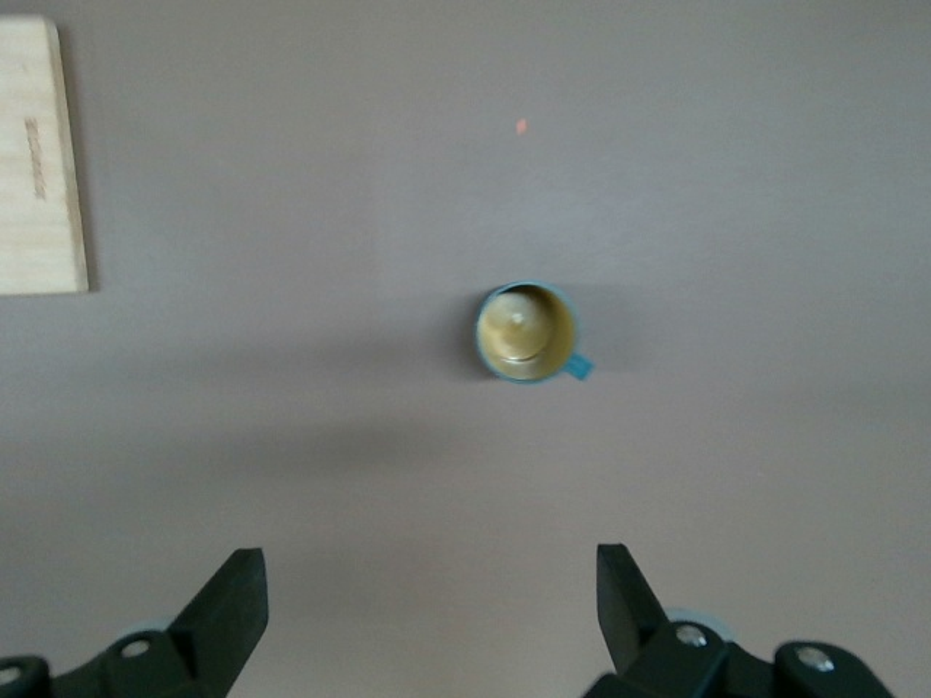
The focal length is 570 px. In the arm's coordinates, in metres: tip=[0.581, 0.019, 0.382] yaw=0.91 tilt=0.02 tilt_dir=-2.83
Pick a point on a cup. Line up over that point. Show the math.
Cup: at (528, 323)
Where the gripper would land: (459, 370)
Offset right in the picture ≈ 0.066 m
Offset up in the picture ≈ 0.045 m
Picture right, in the arm's axes = (cos(yaw), sin(yaw)) = (cos(0.91), sin(0.91)) = (0.614, 0.790)
Picture up, in the arm's axes = (-sin(yaw), cos(yaw)) = (-0.790, 0.614)
Move = offset right · picture right + offset up · picture up = 0.066 · (0.614, 0.790) + 0.045 · (-0.790, 0.614) = (0.005, 0.080) m
Goal = tip + move = (0.581, 0.019) + (0.005, 0.080) = (0.586, 0.099) m
Distance to move = √(0.005² + 0.080²) = 0.080 m
Lined up already (within 0.02 m)? 0.080 ≥ 0.02, so no
